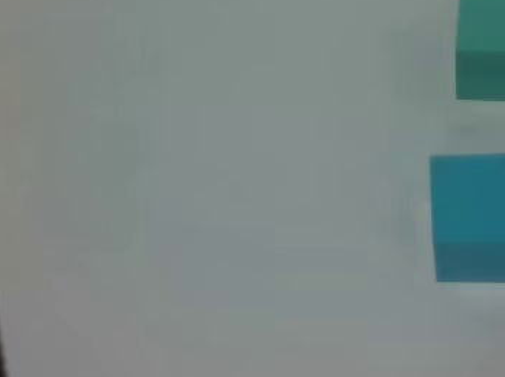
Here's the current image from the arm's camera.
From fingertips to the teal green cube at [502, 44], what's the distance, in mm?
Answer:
294 mm
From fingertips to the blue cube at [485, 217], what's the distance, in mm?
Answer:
244 mm
